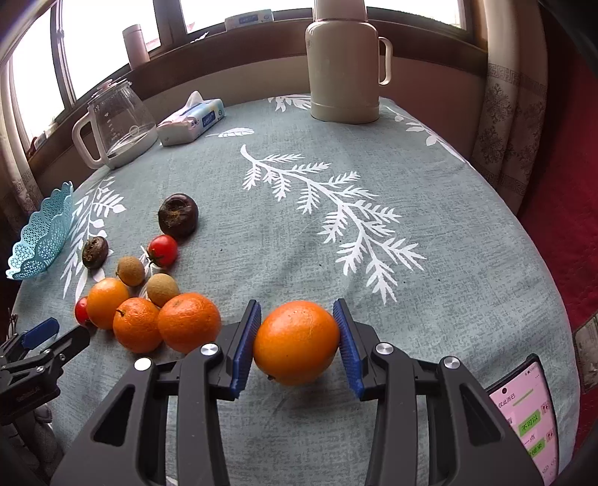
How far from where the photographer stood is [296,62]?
0.463 metres

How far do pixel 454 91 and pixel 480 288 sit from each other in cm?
76.2

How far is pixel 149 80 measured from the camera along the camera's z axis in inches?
16.85

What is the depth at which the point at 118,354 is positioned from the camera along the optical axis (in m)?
0.122

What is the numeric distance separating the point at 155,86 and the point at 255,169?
1.828 ft

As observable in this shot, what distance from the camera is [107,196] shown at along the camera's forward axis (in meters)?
0.289

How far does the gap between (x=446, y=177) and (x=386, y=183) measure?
3.07 inches

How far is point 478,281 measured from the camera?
13.0cm

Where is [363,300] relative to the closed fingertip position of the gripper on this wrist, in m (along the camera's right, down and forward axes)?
(0.040, -0.003, 0.010)

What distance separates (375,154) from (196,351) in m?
0.270

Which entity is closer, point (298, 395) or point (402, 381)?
point (402, 381)

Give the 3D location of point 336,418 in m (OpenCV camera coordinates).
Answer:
(0.020, 0.088, 0.093)

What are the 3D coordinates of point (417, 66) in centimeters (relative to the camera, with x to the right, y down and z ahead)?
(35.6, -53.3, 45.2)

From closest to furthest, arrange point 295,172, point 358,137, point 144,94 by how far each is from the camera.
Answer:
point 295,172, point 358,137, point 144,94

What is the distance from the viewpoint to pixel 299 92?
0.522 meters

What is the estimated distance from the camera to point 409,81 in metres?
0.492

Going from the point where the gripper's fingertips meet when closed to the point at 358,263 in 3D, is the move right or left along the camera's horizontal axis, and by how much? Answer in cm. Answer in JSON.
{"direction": "right", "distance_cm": 4.1}

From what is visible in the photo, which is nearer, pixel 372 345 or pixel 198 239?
pixel 372 345

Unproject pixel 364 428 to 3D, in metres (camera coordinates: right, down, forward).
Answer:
(0.034, 0.093, 0.086)

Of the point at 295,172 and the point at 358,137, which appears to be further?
the point at 358,137

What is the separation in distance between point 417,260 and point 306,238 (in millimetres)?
86

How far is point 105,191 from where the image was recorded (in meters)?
0.303

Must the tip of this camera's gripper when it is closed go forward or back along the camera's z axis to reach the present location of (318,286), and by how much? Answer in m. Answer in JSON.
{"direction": "forward", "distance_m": 0.023}

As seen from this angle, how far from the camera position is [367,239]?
0.169 meters

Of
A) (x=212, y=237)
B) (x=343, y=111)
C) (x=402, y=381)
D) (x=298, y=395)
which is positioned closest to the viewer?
(x=402, y=381)

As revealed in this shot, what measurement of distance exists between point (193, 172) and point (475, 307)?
0.336m

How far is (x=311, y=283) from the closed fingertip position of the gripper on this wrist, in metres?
0.029
